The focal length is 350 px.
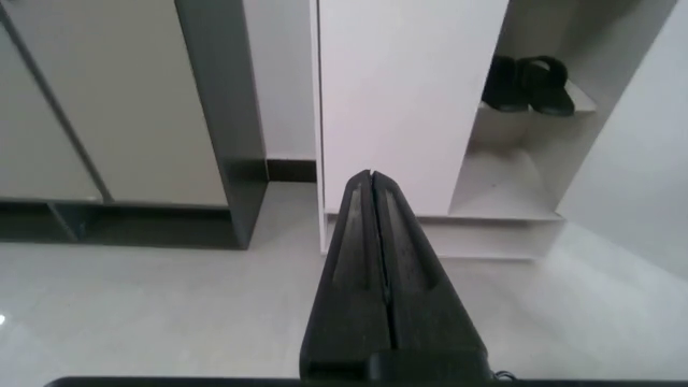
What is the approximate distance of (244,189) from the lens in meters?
0.733

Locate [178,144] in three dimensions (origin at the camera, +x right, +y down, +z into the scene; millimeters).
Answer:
(-264, -84, 588)

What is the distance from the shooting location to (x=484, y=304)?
695 millimetres

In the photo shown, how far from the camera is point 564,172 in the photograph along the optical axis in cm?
65.7

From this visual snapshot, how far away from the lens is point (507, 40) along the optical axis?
2.287 ft

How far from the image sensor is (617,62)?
0.532m

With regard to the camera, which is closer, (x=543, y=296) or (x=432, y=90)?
(x=432, y=90)

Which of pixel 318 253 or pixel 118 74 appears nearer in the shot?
pixel 118 74

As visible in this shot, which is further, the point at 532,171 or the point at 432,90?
the point at 532,171

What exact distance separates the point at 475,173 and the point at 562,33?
0.306m

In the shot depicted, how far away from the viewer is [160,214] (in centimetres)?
77.0

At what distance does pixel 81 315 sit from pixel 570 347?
897 millimetres

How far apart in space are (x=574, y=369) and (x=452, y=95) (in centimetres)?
51.8

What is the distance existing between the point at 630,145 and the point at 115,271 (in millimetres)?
948

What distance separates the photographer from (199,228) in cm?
75.6

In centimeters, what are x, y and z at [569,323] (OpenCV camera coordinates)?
(43.2, 24.0, 67.1)

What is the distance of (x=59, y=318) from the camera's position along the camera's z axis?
660mm

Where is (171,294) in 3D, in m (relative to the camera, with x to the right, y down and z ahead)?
(-0.328, 0.190, 0.696)

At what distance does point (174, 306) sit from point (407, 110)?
55.3cm

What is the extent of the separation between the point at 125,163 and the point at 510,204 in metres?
0.715

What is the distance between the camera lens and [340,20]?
1.488 ft
